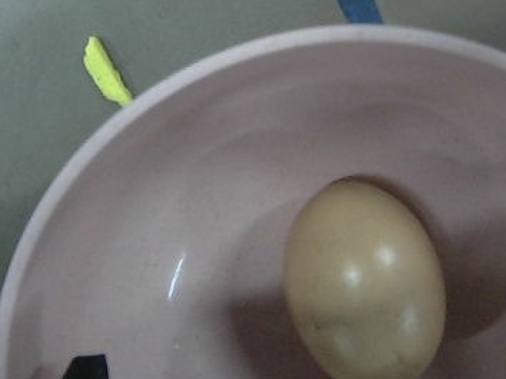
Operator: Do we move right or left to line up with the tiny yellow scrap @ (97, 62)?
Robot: Left
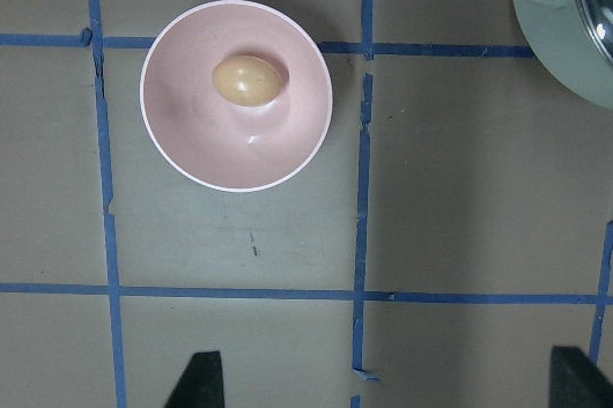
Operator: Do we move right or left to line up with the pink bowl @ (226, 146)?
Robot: Left
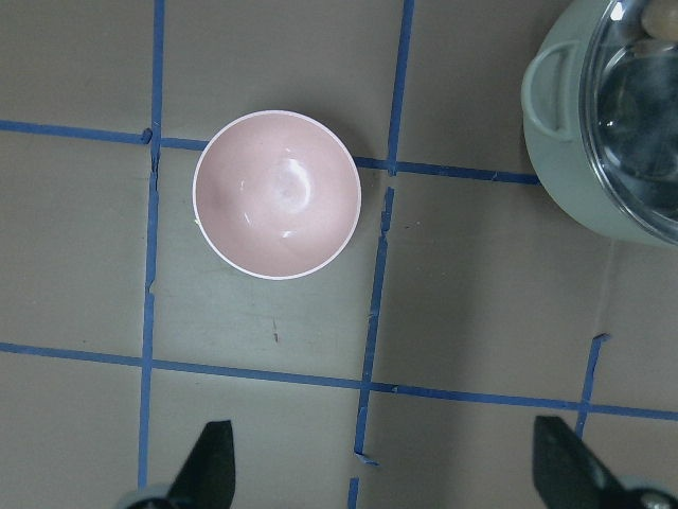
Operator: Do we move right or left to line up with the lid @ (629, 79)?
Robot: Right
